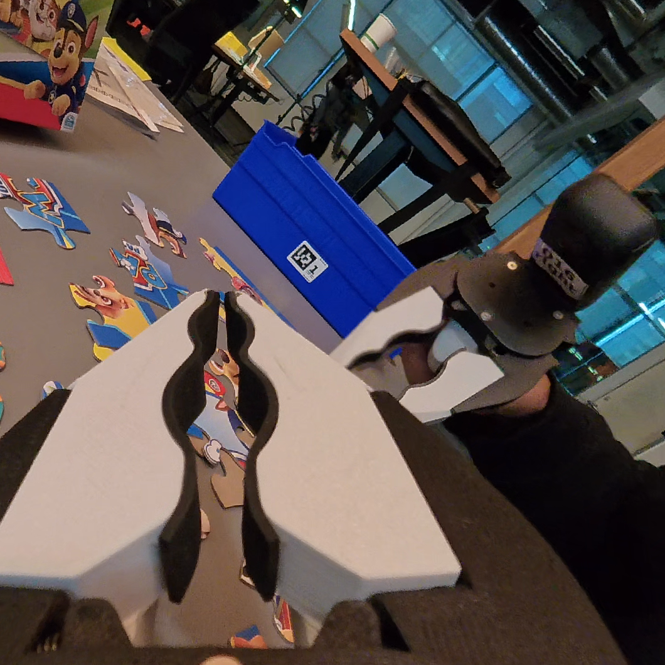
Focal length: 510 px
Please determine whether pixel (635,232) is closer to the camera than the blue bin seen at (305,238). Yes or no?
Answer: yes
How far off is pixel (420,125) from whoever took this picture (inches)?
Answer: Roughly 69.9 inches from the viewpoint.
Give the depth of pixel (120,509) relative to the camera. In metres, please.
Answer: It's 0.067 metres away.
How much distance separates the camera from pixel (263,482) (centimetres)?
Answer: Somewhere near 7.6 centimetres.
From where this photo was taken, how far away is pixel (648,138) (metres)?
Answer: Looks like 2.800 metres.
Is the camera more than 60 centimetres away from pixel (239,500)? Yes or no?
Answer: no
